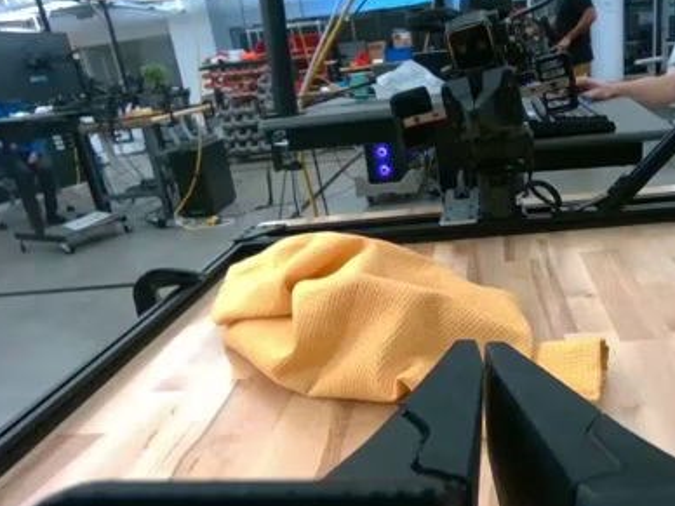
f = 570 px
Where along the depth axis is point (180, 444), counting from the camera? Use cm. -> 44.2
